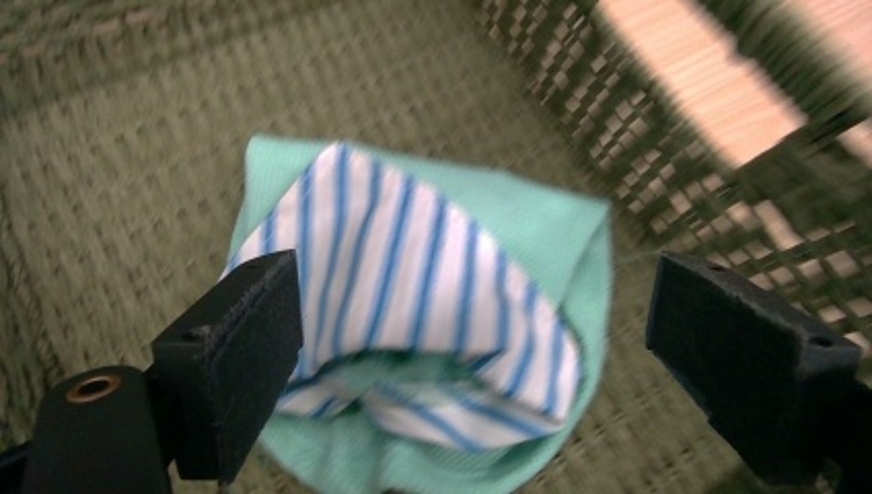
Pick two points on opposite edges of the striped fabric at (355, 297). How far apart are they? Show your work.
Physical span ≈ 12.4 cm
Endpoints: (265, 220), (521, 439)
Apparent span = √((521 - 265)² + (439 - 220)²) = 337 px
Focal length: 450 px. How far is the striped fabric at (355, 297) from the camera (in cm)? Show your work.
Distance = focal length · physical span / apparent span = 450 · 12.4 / 337 = 16.6 cm
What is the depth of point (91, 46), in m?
0.232
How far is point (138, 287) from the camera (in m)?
0.195
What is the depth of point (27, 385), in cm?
16.5
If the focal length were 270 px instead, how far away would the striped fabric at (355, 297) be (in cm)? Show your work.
Distance = focal length · physical span / apparent span = 270 · 12.4 / 337 = 9.9 cm
